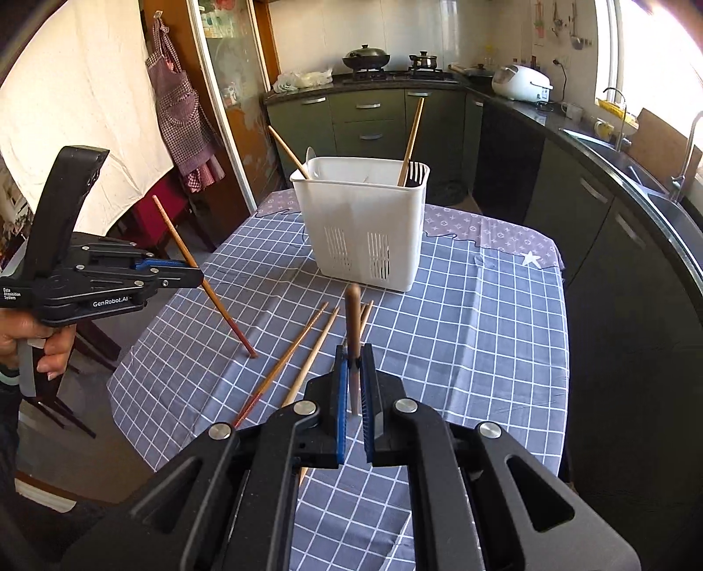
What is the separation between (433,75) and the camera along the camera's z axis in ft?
4.425

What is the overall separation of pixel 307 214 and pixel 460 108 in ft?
5.485

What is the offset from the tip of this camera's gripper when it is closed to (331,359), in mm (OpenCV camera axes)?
(-21, 43, 174)

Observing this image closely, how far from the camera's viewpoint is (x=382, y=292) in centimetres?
35.7

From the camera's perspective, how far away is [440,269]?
1.222 feet

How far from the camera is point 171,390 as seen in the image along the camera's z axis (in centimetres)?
28.9

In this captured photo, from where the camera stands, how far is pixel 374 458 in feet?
0.223

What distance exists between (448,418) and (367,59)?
1885 millimetres

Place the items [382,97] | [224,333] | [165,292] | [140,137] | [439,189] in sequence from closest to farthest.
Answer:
[224,333], [140,137], [382,97], [165,292], [439,189]

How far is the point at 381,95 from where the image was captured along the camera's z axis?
1.331 m

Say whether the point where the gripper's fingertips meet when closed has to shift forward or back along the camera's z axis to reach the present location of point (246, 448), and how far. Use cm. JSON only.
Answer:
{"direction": "back", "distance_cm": 6.3}

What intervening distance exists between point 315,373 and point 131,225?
1.515 m

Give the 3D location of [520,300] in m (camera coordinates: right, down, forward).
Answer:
(0.235, 0.015, 0.319)

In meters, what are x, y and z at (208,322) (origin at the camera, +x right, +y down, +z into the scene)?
(-0.205, 0.047, 0.358)

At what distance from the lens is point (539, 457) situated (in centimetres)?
18.9

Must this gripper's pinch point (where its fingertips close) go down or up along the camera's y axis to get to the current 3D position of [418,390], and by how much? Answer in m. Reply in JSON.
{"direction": "down", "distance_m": 0.070}

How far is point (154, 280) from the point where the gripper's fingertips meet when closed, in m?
0.155

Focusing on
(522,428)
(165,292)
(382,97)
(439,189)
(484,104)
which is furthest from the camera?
(439,189)

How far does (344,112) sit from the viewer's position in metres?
1.426

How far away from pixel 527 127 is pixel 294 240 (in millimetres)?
1035

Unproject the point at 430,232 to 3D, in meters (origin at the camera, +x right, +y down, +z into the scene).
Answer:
(0.134, -0.095, 0.425)

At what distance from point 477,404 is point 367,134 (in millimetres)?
1724

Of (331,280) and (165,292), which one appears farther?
(165,292)

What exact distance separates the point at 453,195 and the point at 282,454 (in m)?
1.944

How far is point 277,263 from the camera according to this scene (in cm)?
42.1

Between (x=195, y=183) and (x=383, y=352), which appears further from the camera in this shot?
(x=195, y=183)

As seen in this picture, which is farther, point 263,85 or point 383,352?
point 263,85
